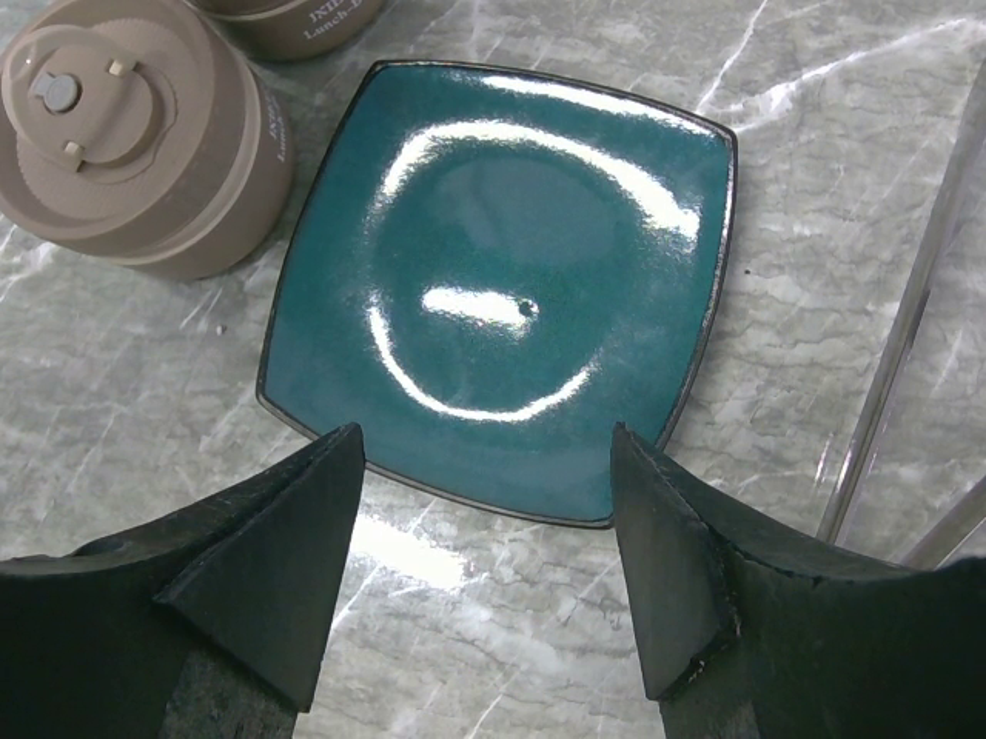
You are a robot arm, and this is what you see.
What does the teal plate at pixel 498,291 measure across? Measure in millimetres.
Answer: approx. 186 millimeters
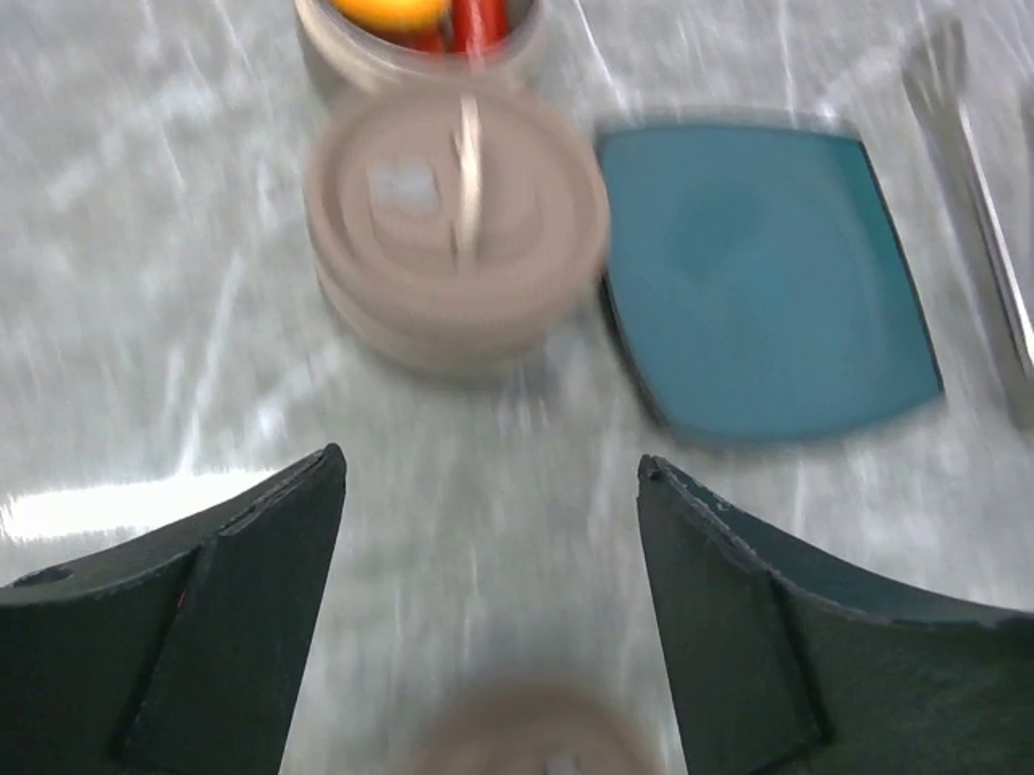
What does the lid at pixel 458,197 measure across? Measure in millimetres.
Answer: approx. 114 millimeters
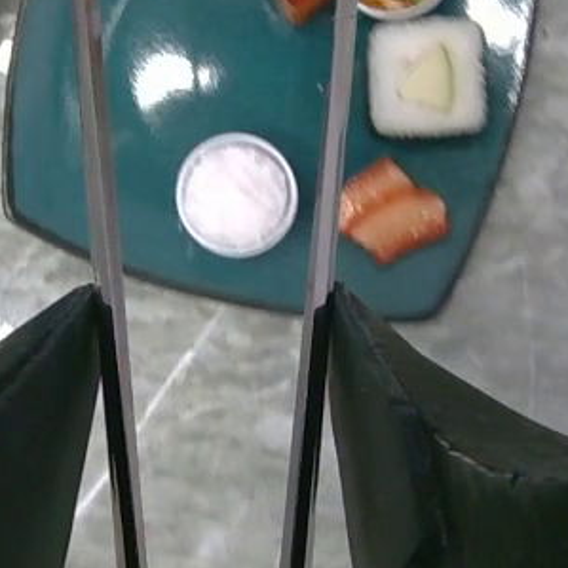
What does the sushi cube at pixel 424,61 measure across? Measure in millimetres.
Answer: approx. 40 millimeters
